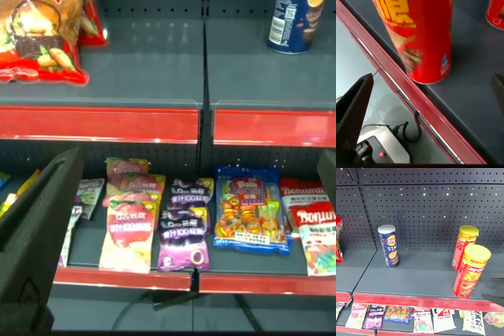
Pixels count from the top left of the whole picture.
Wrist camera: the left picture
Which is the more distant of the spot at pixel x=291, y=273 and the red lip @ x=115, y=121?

spot at pixel x=291, y=273

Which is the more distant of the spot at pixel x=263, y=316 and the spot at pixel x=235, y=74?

spot at pixel x=263, y=316

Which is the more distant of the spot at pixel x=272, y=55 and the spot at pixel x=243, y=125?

spot at pixel x=272, y=55

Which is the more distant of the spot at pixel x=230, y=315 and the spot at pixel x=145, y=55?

spot at pixel x=230, y=315

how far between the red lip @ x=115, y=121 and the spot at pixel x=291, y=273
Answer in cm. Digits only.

48.8

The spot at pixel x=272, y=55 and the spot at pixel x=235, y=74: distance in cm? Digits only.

8.3

